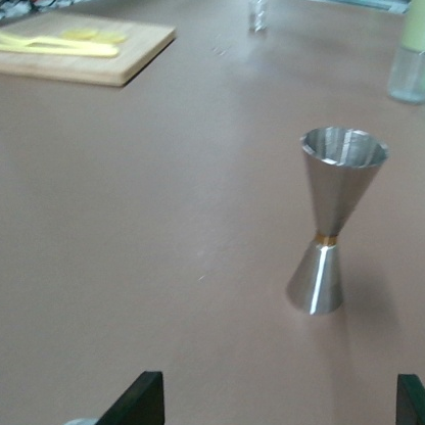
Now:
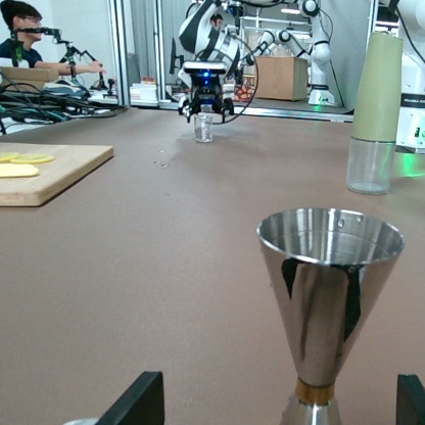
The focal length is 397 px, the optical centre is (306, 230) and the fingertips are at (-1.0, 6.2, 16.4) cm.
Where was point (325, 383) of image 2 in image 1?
[332, 232]
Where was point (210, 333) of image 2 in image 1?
[256, 202]
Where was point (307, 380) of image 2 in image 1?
[321, 232]
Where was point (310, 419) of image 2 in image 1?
[320, 254]
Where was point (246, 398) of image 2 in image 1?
[280, 245]
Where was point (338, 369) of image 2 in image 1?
[340, 227]
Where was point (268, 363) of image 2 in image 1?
[297, 224]
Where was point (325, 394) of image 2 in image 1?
[332, 239]
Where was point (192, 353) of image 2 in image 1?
[242, 215]
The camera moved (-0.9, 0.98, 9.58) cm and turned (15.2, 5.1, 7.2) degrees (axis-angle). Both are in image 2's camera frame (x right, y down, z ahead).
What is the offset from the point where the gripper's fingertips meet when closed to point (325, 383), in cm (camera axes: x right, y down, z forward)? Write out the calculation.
In image 1: (332, 232)
Lens distortion: small
Corrected for the turn = (332, 232) rotated by (-15.2, -5.1, -7.2) degrees = (304, 338)
Disparity in y = 338 - 383 = -45 px
Pixels from centre = 338 - 230 = 108 px
Depth = (focal length · move down - pixels from centre · move ahead) / disparity = (397 · 0.98 - 108 · 9.58) / (-45) = (389.06 - 1034.64) / (-45) = -645.58 / (-45) = 14.3 cm
Right of the camera = (x - centre x) · depth / focal length = (325 - 306) · 14.3 / 397 = 0.7 cm
Down from the camera = (y - centre y) · depth / focal length = (383 - 230) · 14.3 / 397 = 5.5 cm
From the fingertips = (right, down, depth) - fingertips = (0.7, 5.5, 14.3) - (-1.0, 6.2, 16.4) = (1.7, -0.7, -2.1) cm
Between the fingers? yes
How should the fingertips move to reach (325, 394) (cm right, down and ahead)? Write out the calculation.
In image 1: (332, 239)
Lens distortion: small
Corrected for the turn = (332, 239) rotated by (-15.2, -5.1, -7.2) degrees = (305, 346)
Disparity in y = 346 - 394 = -48 px
Pixels from centre = 346 - 230 = 116 px
Depth = (focal length · move down - pixels from centre · move ahead) / disparity = (397 · 0.98 - 116 · 9.58) / (-48) = (389.06 - 1111.28) / (-48) = -722.22 / (-48) = 15.0 cm
Right of the camera = (x - centre x) · depth / focal length = (325 - 306) · 15.0 / 397 = 0.7 cm
Down from the camera = (y - centre y) · depth / focal length = (394 - 230) · 15.0 / 397 = 6.2 cm
From the fingertips = (right, down, depth) - fingertips = (0.7, 6.2, 15.0) - (-1.0, 6.2, 16.4) = (1.7, 0.0, -1.4) cm
Between the fingers? yes
